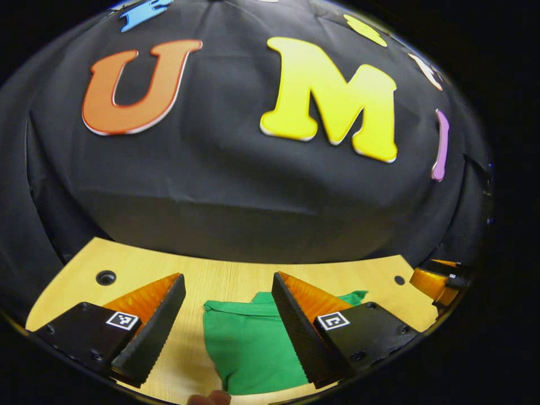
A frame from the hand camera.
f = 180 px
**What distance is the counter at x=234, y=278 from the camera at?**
36.2 cm.

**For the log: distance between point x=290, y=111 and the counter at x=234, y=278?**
40.9 cm.

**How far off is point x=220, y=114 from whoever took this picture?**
27.9 cm.

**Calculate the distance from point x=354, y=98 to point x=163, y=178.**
45.1 cm.

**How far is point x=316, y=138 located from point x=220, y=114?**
18.9 cm.

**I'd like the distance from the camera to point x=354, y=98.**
29.9 cm.

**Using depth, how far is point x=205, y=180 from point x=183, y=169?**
5.0 cm.

